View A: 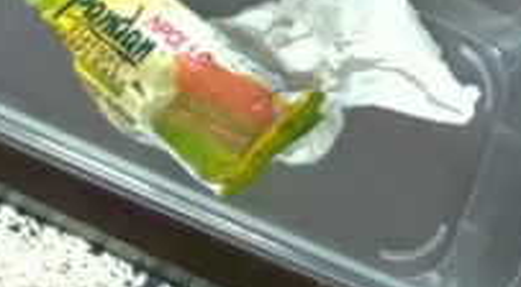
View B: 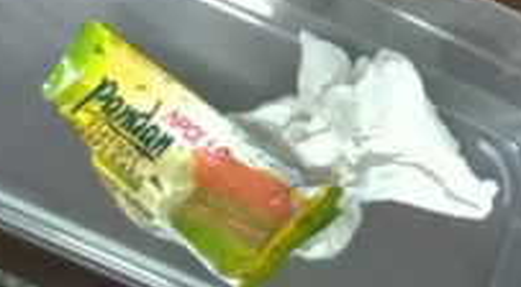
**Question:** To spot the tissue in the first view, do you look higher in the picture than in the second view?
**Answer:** yes

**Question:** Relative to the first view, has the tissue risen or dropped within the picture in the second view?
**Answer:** dropped

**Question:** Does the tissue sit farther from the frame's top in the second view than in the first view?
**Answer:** yes

